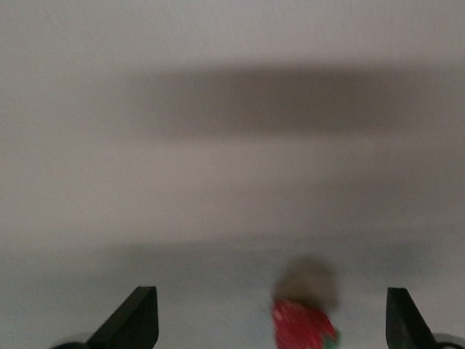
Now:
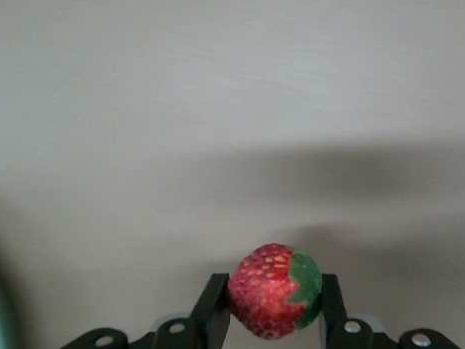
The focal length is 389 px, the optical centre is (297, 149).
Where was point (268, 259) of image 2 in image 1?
moved
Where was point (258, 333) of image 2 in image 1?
moved
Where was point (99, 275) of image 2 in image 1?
out of view
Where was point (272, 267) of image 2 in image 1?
moved
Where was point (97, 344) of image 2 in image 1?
on the gripper
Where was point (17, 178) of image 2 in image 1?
out of view
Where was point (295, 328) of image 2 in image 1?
moved
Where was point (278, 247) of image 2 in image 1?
moved
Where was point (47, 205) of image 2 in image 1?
out of view
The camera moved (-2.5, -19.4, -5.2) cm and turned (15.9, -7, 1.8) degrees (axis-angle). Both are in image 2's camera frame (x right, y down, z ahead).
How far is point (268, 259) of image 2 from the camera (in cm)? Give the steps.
In image 1: it moved, so can't triangulate
Depth ≈ 13.9 cm
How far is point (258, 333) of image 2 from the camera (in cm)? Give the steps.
In image 1: it moved, so can't triangulate
Depth ≈ 13.7 cm
